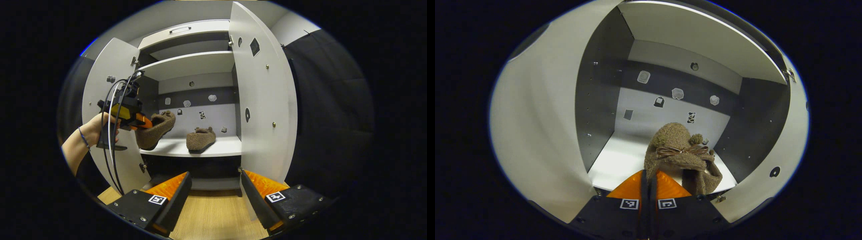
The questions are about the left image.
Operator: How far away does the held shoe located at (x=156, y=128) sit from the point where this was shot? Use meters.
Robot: 0.329 m
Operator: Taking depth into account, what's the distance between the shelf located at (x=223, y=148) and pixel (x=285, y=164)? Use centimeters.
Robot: 34.0 cm
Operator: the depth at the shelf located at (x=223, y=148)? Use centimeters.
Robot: 43.9 cm
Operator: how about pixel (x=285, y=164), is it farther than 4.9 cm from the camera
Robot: Yes
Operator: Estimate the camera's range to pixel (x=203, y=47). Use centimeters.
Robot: 51.6 cm
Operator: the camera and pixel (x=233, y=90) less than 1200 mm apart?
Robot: Yes
